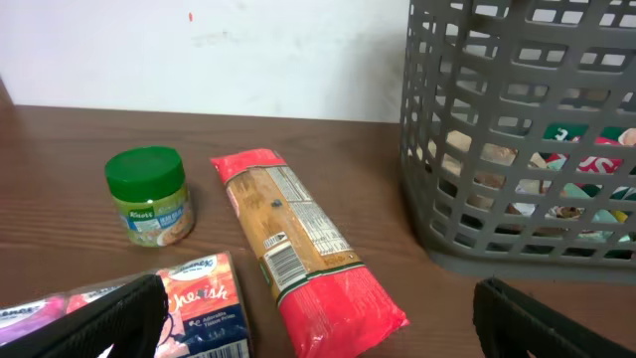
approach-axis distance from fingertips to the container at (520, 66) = 13.2 centimeters.
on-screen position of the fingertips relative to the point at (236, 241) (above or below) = Below.
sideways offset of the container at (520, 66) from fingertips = Right 12.0 centimeters.
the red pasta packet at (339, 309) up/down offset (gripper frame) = Down 12.1 centimeters.
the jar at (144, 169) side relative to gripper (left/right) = Left.
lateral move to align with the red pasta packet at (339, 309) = Right 1.5 centimeters.
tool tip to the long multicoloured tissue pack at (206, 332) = 14.0 centimeters.
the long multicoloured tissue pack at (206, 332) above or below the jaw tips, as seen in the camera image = Below.
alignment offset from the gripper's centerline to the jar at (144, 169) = Left 15.9 centimeters, down 4.7 centimeters.
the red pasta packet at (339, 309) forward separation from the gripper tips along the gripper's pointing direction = 10.3 centimeters.
